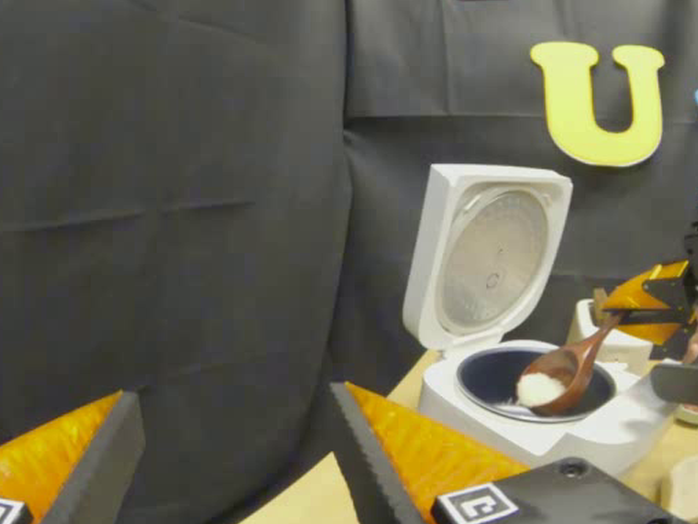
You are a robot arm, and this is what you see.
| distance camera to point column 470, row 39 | 100.5 centimeters |
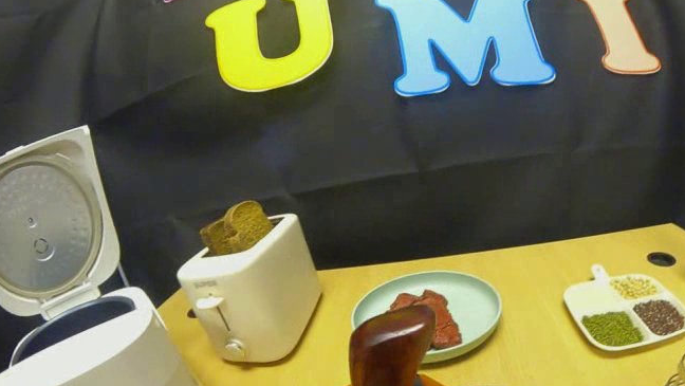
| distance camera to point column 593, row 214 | 61.1 centimeters |
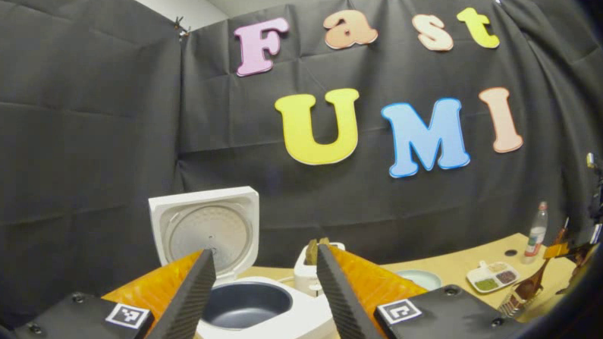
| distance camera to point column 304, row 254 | 69.1 centimeters |
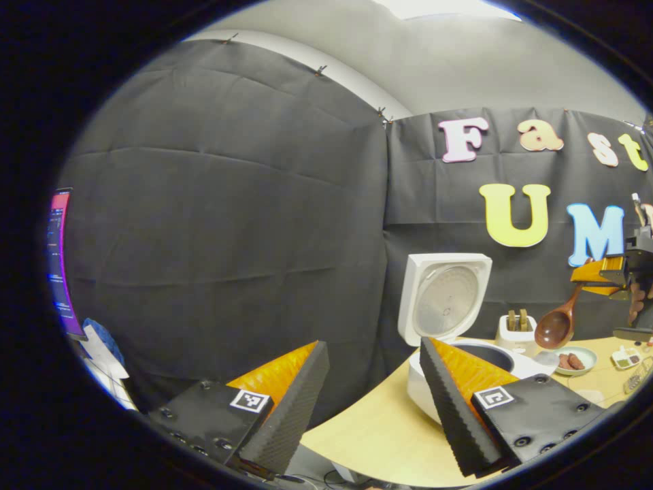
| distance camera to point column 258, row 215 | 69.7 centimeters |
